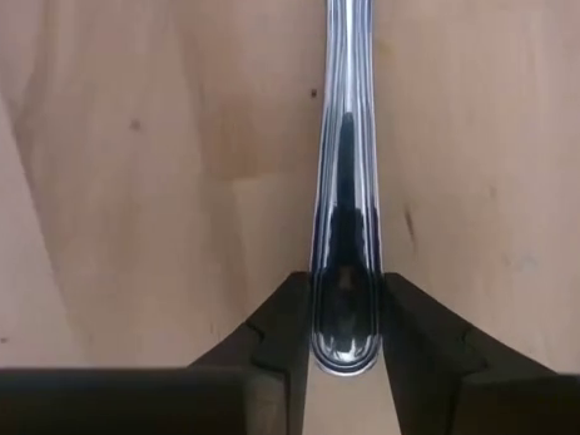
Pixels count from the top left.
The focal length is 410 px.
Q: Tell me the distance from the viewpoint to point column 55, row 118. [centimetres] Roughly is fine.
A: Approximately 11 cm.
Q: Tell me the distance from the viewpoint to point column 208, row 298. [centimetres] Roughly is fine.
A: Approximately 11 cm.
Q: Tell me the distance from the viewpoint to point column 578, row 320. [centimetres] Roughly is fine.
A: Approximately 12 cm.
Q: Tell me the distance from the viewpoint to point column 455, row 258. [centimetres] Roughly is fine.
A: Approximately 11 cm.
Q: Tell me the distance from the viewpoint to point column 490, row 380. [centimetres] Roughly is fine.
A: Approximately 6 cm.
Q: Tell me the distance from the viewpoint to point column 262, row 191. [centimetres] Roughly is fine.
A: Approximately 11 cm.
